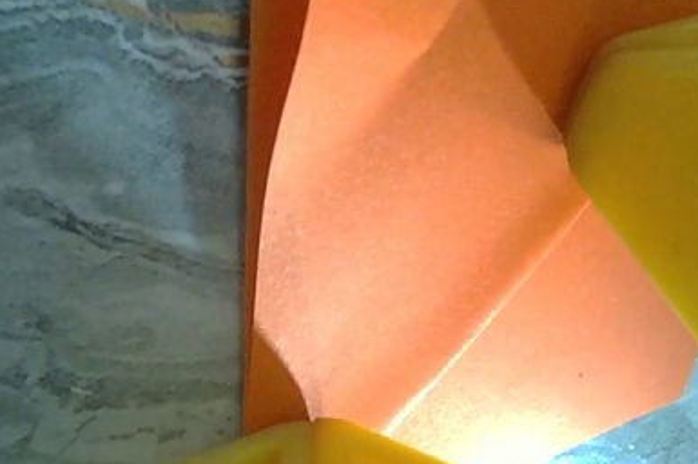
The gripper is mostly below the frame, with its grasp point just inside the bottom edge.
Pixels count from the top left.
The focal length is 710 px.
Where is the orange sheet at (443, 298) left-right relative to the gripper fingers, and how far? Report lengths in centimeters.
1.8 cm to the right
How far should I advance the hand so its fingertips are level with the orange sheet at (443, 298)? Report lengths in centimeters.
Around 0.9 cm
